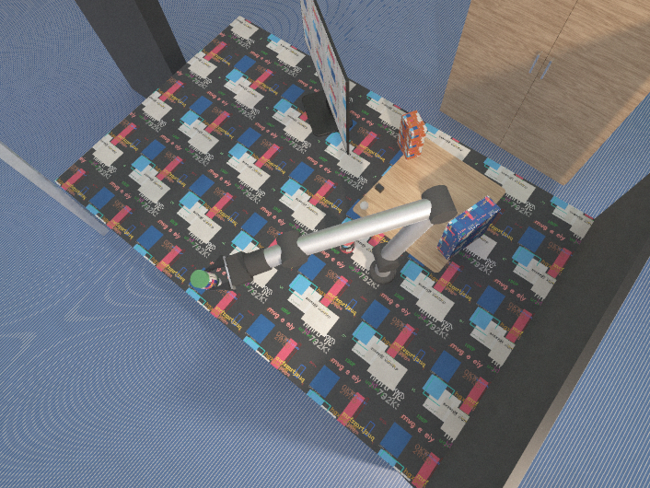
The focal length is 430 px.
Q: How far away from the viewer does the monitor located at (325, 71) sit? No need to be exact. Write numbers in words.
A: One hundred fifty-six centimetres
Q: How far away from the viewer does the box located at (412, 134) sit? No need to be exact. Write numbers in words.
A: One hundred fifty-six centimetres
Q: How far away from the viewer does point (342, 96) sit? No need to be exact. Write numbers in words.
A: One hundred thirty-eight centimetres
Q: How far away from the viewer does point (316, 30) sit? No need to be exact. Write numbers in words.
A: One hundred fifty-one centimetres
